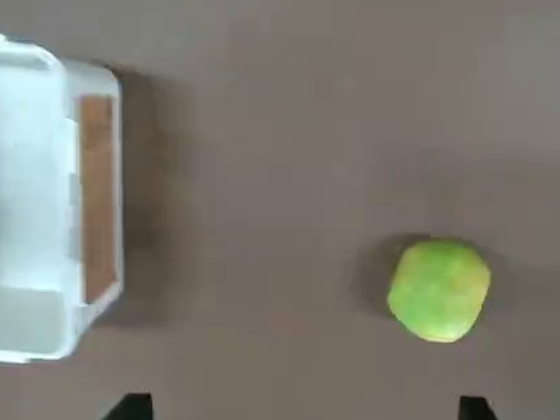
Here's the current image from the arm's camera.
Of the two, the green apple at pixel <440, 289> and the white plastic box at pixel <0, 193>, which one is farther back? white plastic box
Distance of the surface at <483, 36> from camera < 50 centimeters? Yep.
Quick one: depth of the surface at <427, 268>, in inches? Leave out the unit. 15.2
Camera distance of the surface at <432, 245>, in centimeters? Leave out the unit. 40.5
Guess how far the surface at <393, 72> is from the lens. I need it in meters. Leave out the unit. 0.419
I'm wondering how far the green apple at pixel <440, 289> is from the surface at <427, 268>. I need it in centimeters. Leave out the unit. 1.9
